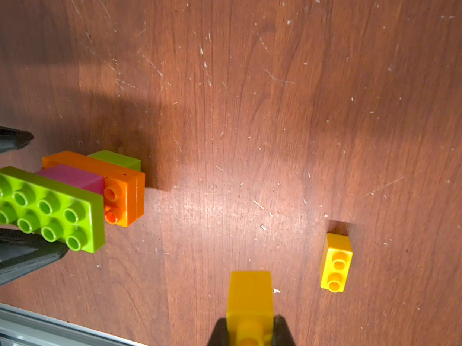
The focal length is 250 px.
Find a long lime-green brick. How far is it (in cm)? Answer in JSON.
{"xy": [43, 186], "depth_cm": 13.7}
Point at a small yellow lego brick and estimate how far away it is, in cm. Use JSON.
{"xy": [336, 260], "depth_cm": 16.0}
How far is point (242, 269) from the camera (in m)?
0.208
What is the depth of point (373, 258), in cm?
17.9
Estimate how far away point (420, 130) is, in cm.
14.5
